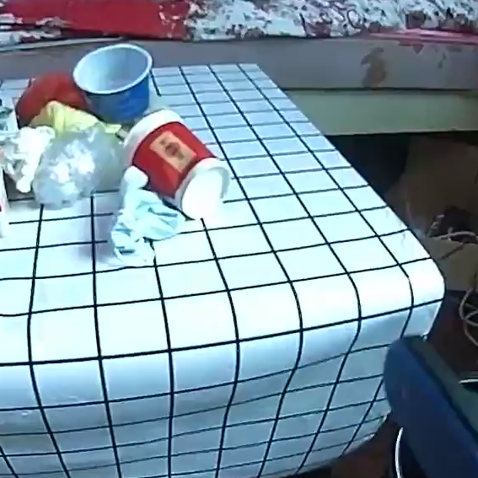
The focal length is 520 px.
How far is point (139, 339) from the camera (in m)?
0.326
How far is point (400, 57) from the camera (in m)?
0.886
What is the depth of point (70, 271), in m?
0.377
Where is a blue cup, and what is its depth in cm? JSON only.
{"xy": [110, 99], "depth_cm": 51.7}
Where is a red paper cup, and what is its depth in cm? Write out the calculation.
Pixel: (179, 168)
Opposite edges: (136, 124), (220, 207)
Size in pixels = sqrt((220 - 136)^2 + (207 - 124)^2) = 118 px
Real size ≈ 10.0 cm
Distance from the camera = focal length * real size / size in pixels = 520 * 10.0 / 118 = 44.1 cm
